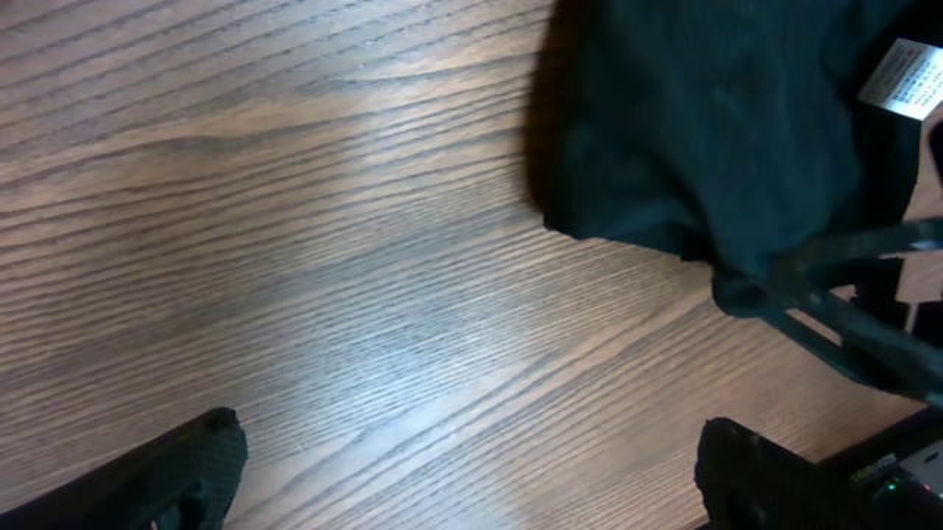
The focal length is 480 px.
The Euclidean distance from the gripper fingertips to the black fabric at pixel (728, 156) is 7.5 inches.
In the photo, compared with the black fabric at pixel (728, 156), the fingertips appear lower.
